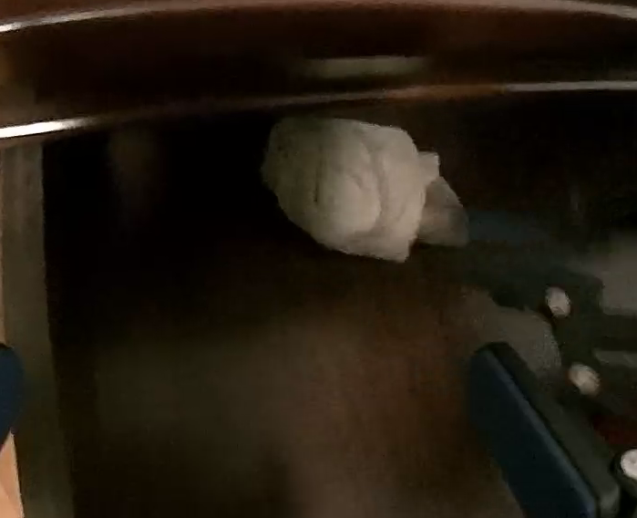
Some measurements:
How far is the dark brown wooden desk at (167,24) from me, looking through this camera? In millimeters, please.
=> 89mm.
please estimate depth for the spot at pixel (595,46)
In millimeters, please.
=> 133mm.
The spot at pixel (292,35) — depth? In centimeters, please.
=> 10.3cm.
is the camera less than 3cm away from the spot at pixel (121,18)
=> No.
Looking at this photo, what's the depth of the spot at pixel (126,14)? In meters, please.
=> 0.084m.
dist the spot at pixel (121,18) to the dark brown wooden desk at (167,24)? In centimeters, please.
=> 0.9cm.
